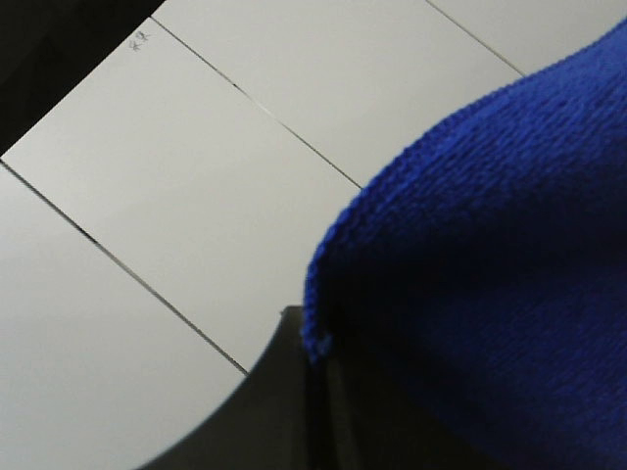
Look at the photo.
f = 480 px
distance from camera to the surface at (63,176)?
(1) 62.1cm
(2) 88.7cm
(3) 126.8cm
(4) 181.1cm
1
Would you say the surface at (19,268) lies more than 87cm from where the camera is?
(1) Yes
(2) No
2
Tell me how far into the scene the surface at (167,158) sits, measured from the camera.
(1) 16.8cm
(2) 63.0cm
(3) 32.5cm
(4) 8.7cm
2
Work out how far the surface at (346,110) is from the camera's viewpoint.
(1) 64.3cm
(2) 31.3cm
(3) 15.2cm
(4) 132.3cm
1
